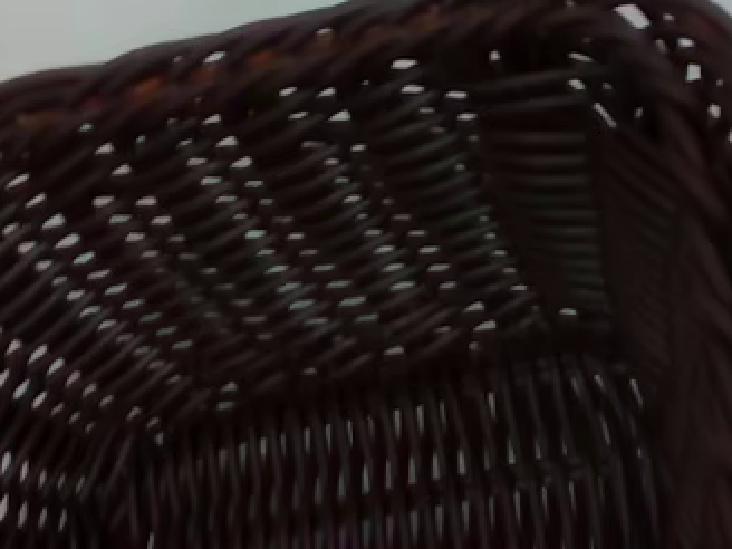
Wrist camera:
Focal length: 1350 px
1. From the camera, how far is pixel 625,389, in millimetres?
367 millimetres.
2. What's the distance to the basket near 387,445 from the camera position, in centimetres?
It's about 37.4 centimetres away.
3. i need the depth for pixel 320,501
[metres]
0.370 metres or so.
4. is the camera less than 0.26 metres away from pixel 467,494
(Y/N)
N.
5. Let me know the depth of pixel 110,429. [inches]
About 15.1 inches.
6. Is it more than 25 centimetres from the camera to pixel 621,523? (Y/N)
Y.
